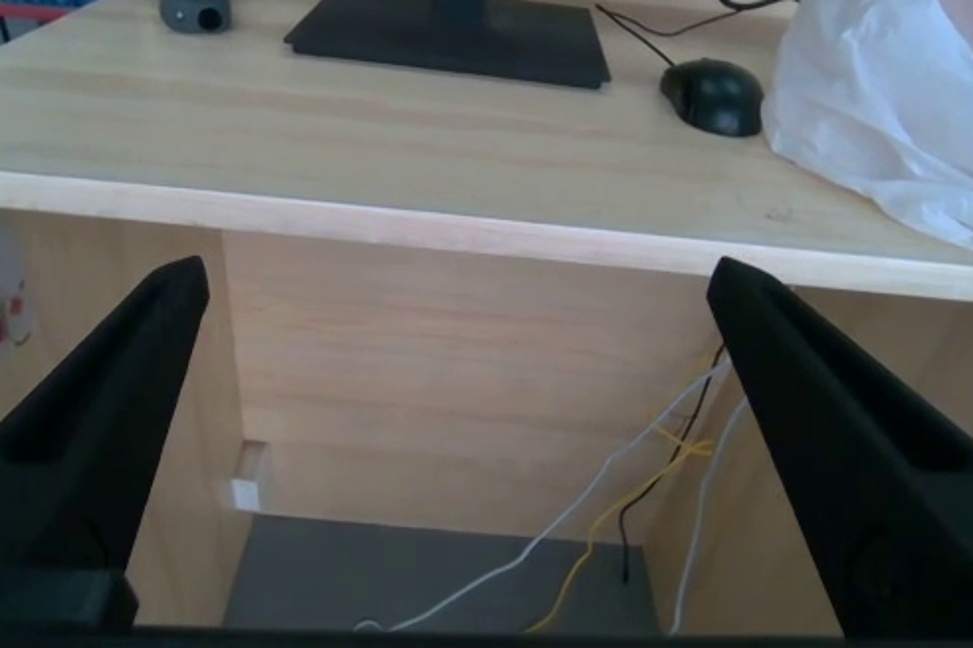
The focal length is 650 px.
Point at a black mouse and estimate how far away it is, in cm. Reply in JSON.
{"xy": [714, 92], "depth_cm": 39.0}
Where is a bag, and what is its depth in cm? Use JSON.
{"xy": [906, 104], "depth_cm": 31.1}
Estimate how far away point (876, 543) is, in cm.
8.1
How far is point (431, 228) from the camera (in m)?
0.289
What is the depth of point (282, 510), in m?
1.168
